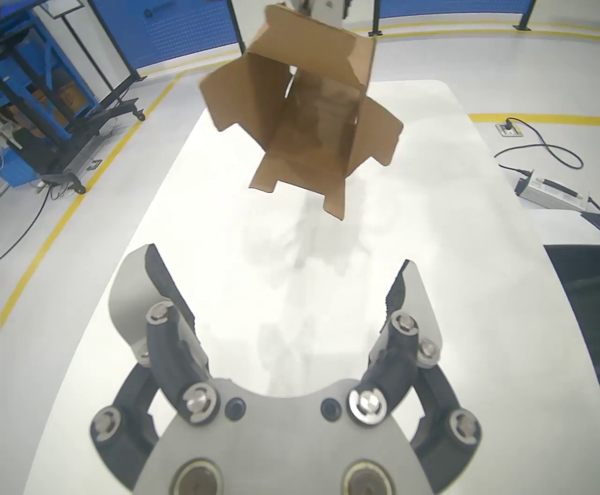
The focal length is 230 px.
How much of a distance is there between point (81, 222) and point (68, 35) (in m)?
2.20

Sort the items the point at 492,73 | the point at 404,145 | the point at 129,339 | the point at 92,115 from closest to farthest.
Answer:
the point at 129,339
the point at 404,145
the point at 492,73
the point at 92,115

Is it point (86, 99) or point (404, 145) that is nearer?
point (404, 145)

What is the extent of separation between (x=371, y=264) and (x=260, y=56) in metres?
0.24

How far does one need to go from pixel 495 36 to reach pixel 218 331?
3365 millimetres

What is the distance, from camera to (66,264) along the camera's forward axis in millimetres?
1267

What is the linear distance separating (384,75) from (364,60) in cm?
217.8

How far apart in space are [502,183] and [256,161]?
16.02 inches

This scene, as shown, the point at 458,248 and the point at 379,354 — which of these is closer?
the point at 379,354

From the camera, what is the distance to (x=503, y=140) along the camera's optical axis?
1.17 meters

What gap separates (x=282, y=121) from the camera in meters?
0.21

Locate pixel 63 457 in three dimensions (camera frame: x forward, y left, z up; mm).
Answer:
(210, 245, -227)

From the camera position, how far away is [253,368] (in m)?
0.23

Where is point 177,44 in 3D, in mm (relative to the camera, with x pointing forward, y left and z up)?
(2486, 1290, 2451)

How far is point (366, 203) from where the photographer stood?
1.102 feet

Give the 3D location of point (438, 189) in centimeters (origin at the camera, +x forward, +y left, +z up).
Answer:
(33.0, -23.0, 9.4)

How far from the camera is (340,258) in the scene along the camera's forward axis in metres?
0.29

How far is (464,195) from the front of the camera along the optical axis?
318mm

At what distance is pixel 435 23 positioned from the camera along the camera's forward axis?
6.900ft

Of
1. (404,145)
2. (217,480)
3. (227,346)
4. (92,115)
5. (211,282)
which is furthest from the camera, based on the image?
(92,115)

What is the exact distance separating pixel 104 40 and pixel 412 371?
4.05 m

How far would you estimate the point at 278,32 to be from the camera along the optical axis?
97mm
